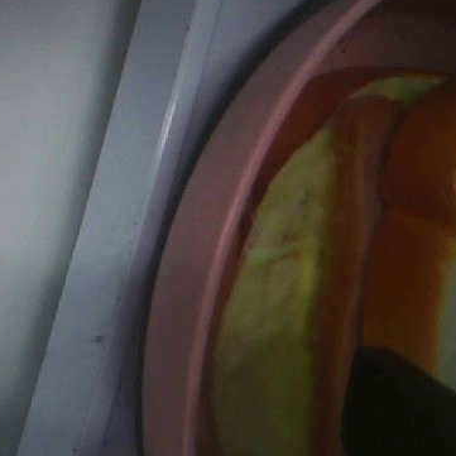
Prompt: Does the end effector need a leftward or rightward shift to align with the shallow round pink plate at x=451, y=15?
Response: Easy: right.

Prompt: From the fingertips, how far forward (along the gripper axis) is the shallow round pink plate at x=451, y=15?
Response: The shallow round pink plate at x=451, y=15: 10.8cm.

